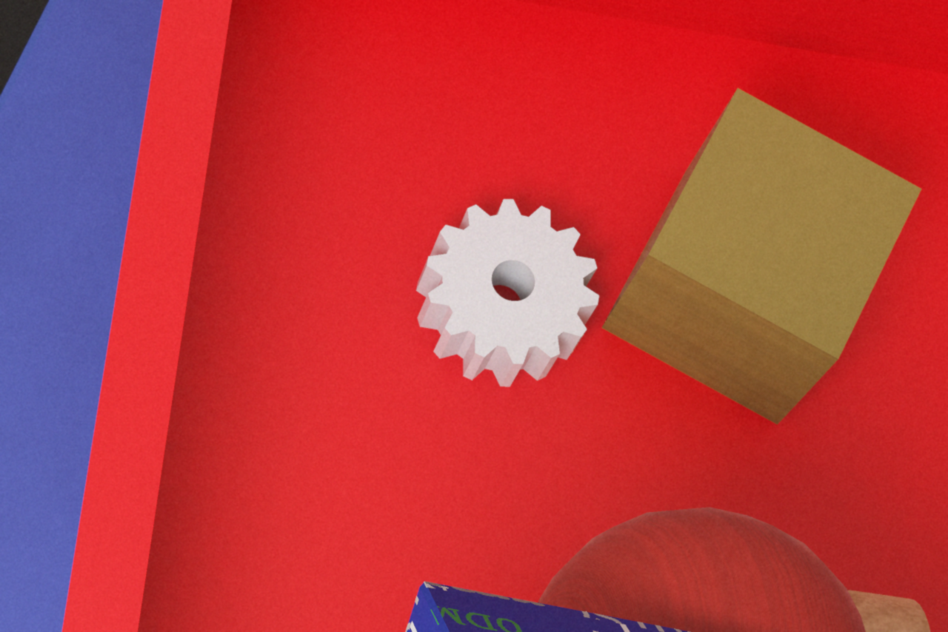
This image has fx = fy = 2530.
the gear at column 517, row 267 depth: 546 mm
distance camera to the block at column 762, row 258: 521 mm
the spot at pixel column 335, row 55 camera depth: 569 mm
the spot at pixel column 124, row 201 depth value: 551 mm
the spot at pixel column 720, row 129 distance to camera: 529 mm
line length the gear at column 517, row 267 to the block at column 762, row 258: 56 mm
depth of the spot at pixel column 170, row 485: 528 mm
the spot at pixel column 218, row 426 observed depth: 534 mm
